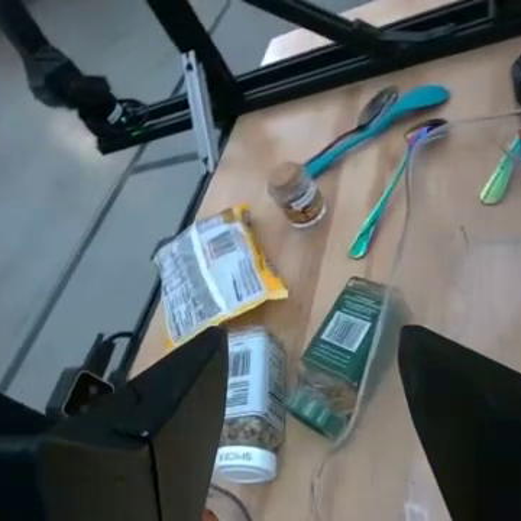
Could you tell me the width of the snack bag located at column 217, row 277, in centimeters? 10.6 cm
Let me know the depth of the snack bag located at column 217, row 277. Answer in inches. 16.5 in
